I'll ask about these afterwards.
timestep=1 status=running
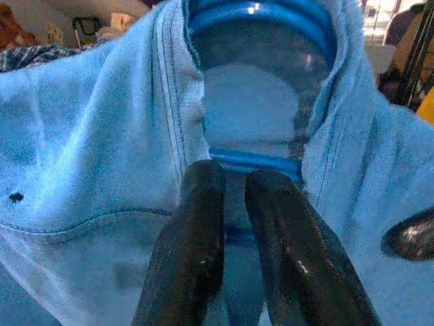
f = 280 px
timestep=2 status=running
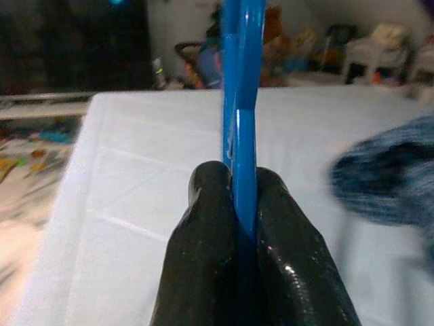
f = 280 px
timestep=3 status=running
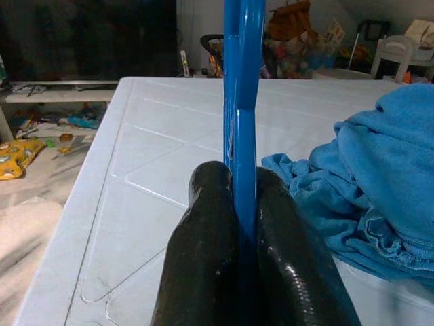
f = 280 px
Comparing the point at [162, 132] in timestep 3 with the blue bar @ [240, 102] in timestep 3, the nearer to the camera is the blue bar @ [240, 102] in timestep 3.
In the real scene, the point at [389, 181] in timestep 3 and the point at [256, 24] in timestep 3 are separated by 7.3 inches, point to point.
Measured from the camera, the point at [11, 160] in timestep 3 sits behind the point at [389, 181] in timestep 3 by 53.8 inches.
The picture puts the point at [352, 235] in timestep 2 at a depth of 10.2 inches.
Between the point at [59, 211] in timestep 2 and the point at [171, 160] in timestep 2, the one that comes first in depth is the point at [59, 211] in timestep 2.
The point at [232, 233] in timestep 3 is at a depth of 2.5 inches.
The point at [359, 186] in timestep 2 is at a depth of 11.4 inches.
